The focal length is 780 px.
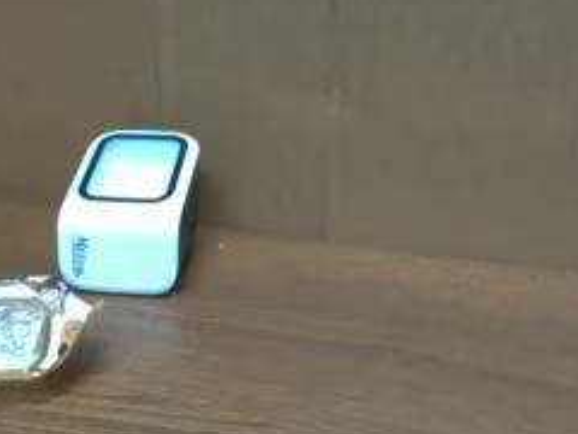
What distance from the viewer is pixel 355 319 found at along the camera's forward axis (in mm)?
532

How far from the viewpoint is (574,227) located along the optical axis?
59.6 centimetres

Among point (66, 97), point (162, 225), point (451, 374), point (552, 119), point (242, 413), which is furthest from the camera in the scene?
point (66, 97)

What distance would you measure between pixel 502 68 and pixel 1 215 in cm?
44.4

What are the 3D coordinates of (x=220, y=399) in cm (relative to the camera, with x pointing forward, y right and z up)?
(44.1, -4.0, -10.4)

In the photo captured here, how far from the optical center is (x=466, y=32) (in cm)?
57.0

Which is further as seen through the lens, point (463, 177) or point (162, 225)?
point (463, 177)

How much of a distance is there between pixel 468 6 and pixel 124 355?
13.18 inches

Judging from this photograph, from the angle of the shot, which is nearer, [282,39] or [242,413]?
[242,413]

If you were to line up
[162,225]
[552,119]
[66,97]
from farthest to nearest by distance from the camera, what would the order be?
[66,97], [552,119], [162,225]

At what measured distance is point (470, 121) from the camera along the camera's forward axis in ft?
1.938

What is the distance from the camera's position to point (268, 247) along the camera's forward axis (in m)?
0.642

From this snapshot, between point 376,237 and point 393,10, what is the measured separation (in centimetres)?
17.7

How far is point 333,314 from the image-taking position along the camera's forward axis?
1.766 feet

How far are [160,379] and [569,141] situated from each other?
0.333m

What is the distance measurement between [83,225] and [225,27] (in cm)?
19.7

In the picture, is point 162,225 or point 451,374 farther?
point 162,225

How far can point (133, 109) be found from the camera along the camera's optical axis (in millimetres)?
671

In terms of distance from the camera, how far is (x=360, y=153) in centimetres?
62.5

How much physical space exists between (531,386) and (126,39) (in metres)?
0.413

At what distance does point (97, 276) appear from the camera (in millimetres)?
551

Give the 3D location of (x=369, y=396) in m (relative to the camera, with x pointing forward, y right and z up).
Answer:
(0.447, 0.045, -0.103)

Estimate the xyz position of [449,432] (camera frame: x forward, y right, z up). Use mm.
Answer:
(418, 84, -115)
